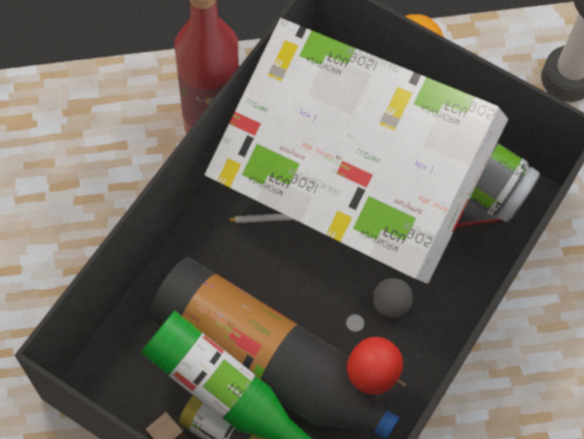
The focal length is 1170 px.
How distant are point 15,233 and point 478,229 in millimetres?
590

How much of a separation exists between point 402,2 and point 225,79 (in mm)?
1289

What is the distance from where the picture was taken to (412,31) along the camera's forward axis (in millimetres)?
1431

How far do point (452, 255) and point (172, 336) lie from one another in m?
0.40

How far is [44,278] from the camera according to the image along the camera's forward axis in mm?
1451

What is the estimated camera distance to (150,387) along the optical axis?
1394mm

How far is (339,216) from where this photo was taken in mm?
1307

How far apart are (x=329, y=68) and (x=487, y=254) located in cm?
32.7

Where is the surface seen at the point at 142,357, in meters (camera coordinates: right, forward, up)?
(-0.181, 1.409, -0.167)

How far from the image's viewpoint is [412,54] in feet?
4.83

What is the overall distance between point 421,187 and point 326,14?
0.34 m

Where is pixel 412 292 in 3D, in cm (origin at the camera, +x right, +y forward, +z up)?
(15.0, 145.4, -9.1)

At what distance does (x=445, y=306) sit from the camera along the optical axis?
56.99 inches

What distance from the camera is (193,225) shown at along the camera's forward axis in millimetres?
1484

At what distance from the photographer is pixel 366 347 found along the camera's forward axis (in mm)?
1290

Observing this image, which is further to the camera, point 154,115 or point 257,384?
point 154,115

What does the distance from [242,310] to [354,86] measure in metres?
0.29

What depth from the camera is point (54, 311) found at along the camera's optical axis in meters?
1.26

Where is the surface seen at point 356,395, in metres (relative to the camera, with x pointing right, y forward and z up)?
(0.072, 1.321, -0.199)
